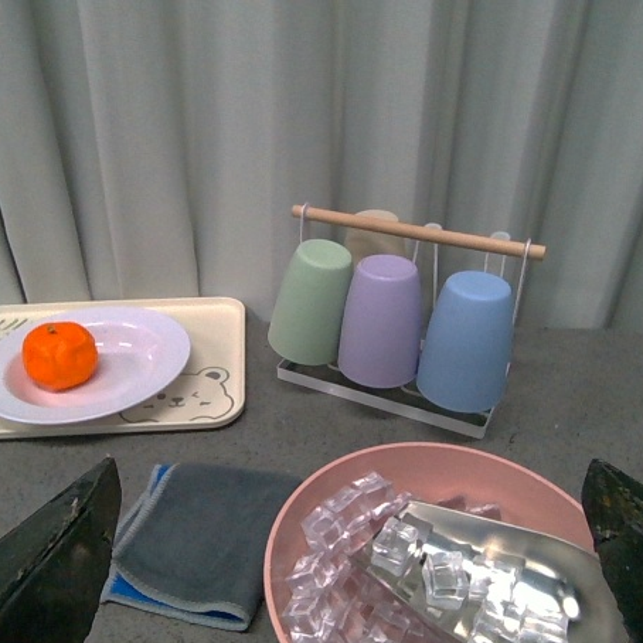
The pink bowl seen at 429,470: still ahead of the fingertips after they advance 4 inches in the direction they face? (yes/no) Yes.
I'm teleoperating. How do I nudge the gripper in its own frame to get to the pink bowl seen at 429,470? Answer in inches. Right: 3.3 inches, then down: 7.8 inches, then forward: 8.6 inches.
